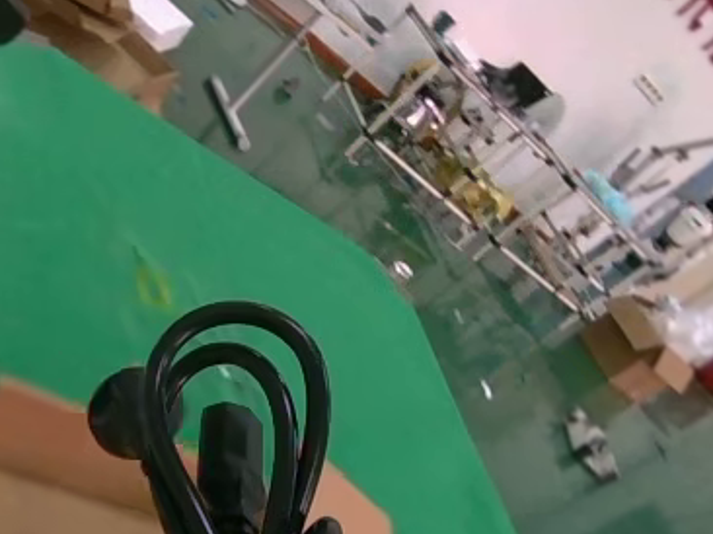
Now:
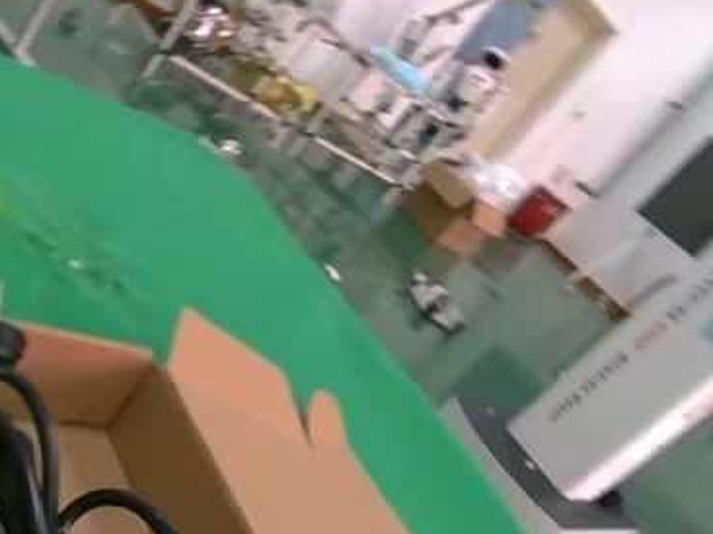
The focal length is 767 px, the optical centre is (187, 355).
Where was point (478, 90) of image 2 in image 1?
[692, 233]
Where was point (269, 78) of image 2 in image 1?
[469, 180]
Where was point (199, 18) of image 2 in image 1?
[413, 107]
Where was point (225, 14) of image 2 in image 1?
[439, 108]
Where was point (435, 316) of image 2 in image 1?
[587, 459]
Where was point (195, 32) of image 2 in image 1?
[406, 119]
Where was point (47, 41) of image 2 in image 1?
[261, 106]
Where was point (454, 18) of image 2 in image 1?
[683, 155]
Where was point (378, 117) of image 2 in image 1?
[575, 240]
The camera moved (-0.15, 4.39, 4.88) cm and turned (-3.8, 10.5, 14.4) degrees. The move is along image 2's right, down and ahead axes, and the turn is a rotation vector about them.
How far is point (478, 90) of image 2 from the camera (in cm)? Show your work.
Match in image 1: (692, 233)
Lens distortion: too large to triangulate
Depth by eye ≈ 532.6 cm
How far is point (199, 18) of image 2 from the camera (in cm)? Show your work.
Match in image 1: (413, 107)
Lens distortion: small
Without the rotation = (413, 107) rotated by (3.8, -10.5, -14.4) degrees = (198, 27)
Shift in y = 27 - 18 = 9 px, too small to triangulate
Depth by eye ≈ 457.4 cm
